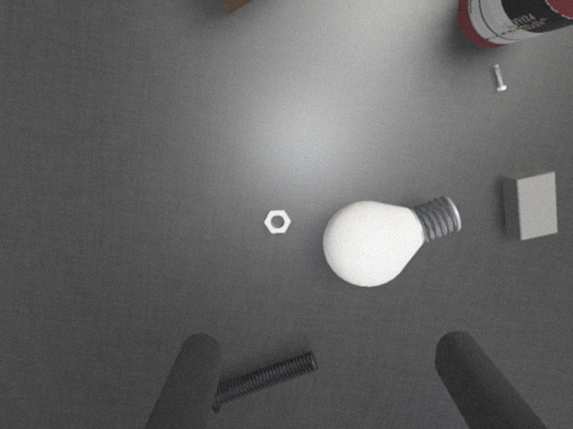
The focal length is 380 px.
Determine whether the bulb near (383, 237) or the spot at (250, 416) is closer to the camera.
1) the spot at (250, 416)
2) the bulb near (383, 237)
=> 2
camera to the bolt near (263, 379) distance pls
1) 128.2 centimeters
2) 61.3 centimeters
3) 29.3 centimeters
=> 3
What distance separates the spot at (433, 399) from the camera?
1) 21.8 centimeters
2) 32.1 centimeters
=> 2
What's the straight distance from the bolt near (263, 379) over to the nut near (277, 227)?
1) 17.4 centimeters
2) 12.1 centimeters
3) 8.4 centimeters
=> 2
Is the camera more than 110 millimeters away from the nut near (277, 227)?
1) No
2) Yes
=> 2
